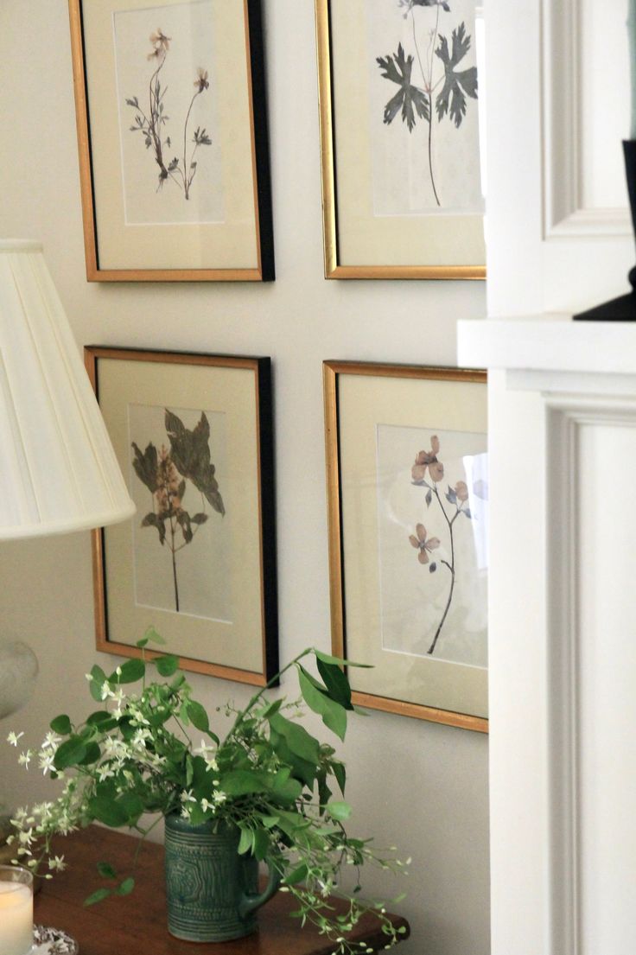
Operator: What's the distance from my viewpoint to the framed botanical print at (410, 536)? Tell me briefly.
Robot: Maybe 6.7ft.
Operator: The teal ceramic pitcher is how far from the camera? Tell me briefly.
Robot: The teal ceramic pitcher sits about 6.5ft away.
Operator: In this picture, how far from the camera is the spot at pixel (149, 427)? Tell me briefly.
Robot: 7.6ft or so.
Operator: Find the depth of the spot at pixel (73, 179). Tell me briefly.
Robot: 7.8ft from the camera.
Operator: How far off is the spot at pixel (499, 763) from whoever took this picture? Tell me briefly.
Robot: Roughly 5.1ft.
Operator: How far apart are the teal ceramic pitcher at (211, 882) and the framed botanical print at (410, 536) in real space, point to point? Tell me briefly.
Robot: ~1.4ft
